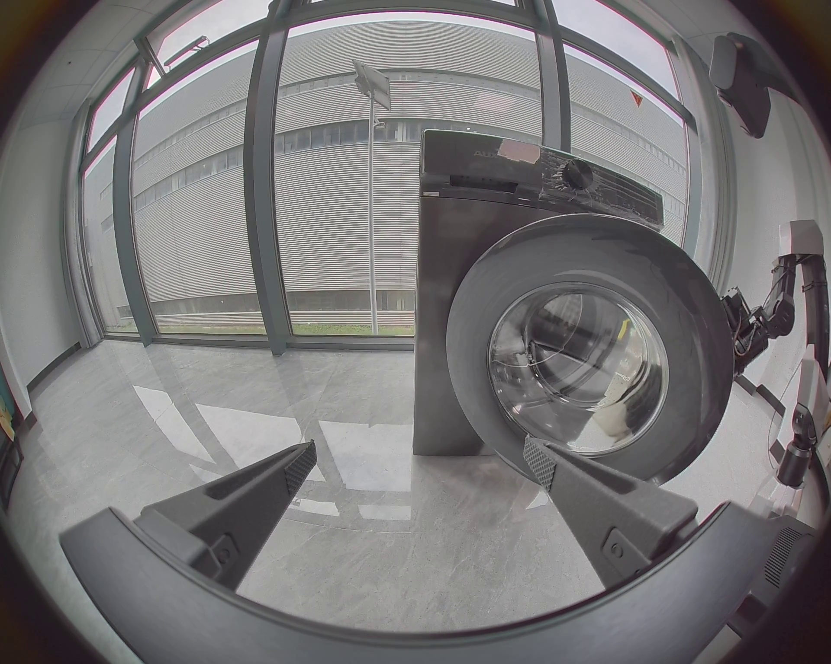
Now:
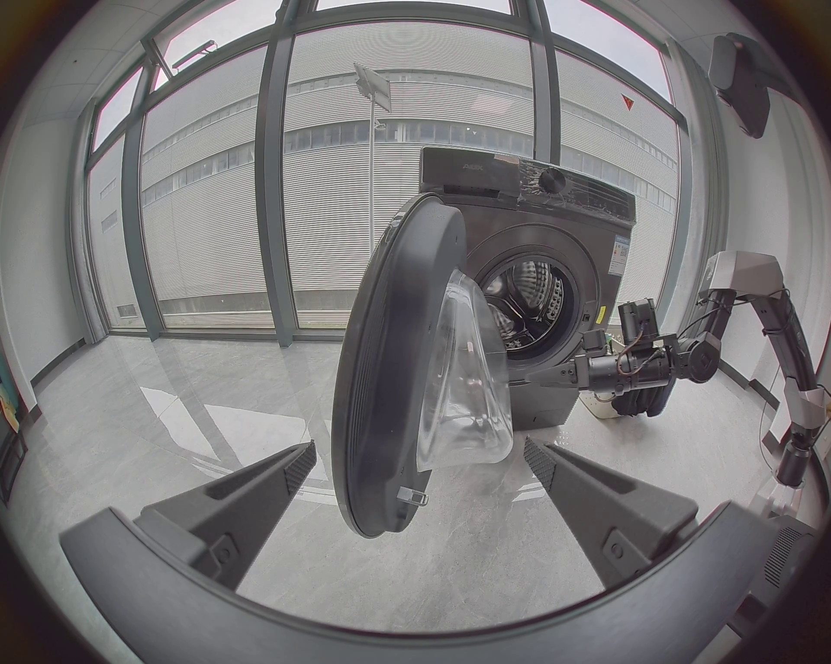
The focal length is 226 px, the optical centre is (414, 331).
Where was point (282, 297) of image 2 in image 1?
[274, 301]
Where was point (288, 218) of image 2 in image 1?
[285, 220]
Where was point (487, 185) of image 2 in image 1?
[503, 177]
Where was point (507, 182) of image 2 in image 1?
[527, 174]
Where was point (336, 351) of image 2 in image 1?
[331, 360]
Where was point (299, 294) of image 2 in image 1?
[297, 295]
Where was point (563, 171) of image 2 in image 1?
[589, 164]
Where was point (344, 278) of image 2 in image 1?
[343, 280]
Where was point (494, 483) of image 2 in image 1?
[502, 512]
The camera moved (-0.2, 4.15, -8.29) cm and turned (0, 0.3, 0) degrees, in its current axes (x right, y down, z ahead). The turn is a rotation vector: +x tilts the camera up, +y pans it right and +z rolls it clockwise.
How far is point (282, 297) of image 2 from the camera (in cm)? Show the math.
Same point in image 1: (274, 301)
Lens distortion: too large to triangulate
Depth by eye: about 119.8 cm
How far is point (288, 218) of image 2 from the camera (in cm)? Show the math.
Same point in image 1: (285, 220)
Lens distortion: too large to triangulate
Depth by eye: about 109.7 cm
